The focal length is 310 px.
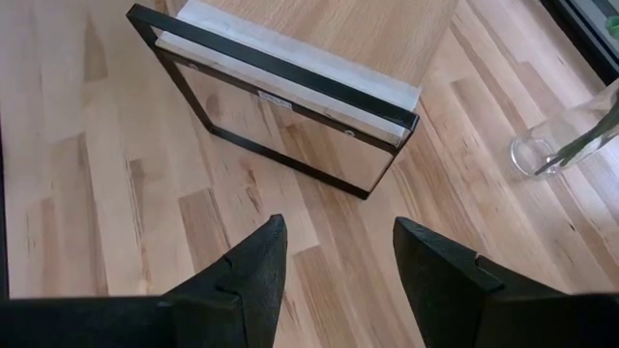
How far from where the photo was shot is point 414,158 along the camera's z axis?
363mm

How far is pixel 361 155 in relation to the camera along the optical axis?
0.36 m

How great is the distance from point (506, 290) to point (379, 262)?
27.9 centimetres

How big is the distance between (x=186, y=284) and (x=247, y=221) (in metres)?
0.28

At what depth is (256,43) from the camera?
0.23 m

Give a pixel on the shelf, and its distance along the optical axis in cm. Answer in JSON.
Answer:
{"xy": [334, 34], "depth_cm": 23.7}

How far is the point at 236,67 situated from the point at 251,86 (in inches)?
0.72

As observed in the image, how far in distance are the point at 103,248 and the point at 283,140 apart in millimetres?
227

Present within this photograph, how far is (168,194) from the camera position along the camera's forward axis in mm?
350

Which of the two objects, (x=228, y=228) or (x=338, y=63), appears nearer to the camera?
(x=338, y=63)

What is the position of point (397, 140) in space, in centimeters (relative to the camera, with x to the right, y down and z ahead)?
(5.4, -2.3, 20.9)

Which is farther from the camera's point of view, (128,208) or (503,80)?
(503,80)

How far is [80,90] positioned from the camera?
0.39 meters

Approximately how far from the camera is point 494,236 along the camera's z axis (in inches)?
13.15

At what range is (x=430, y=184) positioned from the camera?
13.89 inches

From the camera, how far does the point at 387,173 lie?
35.7 cm

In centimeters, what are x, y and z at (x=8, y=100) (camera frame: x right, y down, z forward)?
(-38.7, -9.4, 38.9)

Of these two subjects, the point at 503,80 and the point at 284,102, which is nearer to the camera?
the point at 284,102
